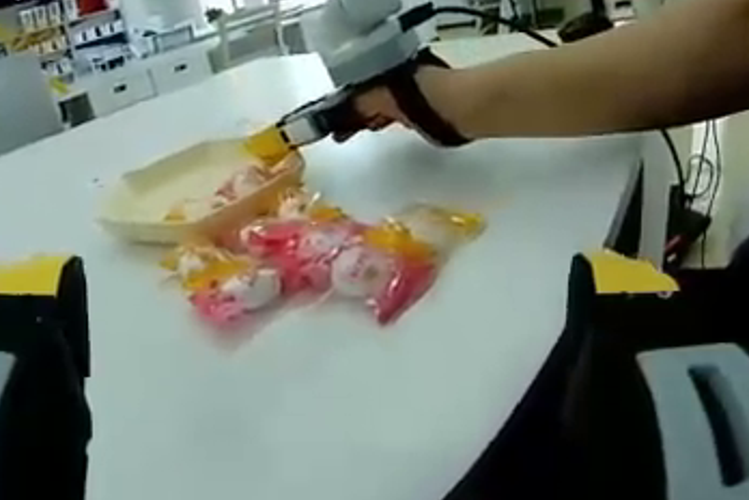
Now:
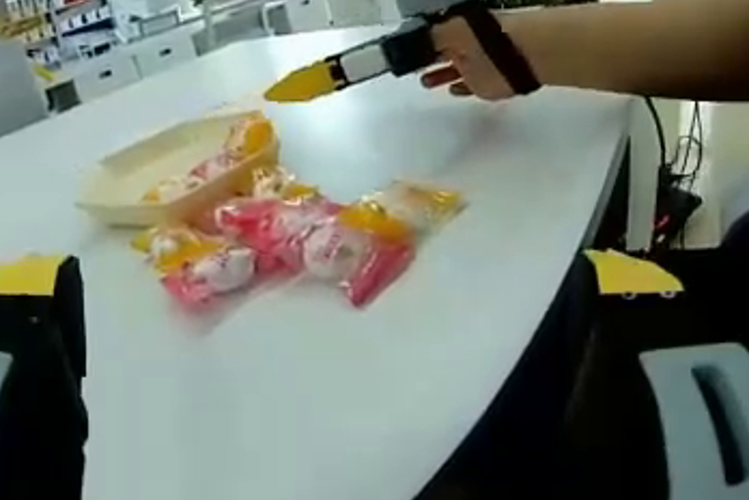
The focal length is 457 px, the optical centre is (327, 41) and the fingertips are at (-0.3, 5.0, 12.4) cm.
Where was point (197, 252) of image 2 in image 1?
[225, 271]
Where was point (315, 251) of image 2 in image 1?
[343, 270]
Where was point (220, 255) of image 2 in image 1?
[248, 274]
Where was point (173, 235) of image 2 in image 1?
[200, 254]
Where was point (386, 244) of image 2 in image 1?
[410, 264]
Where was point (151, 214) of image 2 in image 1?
[176, 232]
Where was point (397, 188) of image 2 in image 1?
[420, 210]
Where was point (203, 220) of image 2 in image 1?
[229, 240]
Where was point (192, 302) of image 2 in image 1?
[220, 320]
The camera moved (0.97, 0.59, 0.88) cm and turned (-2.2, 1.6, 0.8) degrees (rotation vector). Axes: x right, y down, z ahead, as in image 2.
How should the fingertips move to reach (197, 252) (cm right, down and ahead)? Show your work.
In image 1: (225, 271)
Lens distortion: too large to triangulate
Depth ≈ 25.7 cm
Right of the camera ≈ -8.2 cm
Down from the camera ≈ 13.2 cm
From the fingertips = (right, down, depth) - fingertips = (-8.2, 13.2, 25.7) - (-0.3, 5.0, 12.4) = (-7.9, 8.2, 13.3) cm
Between the fingers? no
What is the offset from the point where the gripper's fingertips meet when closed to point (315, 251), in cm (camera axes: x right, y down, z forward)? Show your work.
In image 1: (343, 270)
Lens distortion: too large to triangulate
Depth ≈ 23.2 cm
Right of the camera ≈ -0.7 cm
Down from the camera ≈ 11.5 cm
From the fingertips = (right, down, depth) - fingertips = (-0.7, 11.5, 23.2) - (-0.3, 5.0, 12.4) = (-0.4, 6.5, 10.8) cm
Between the fingers? no
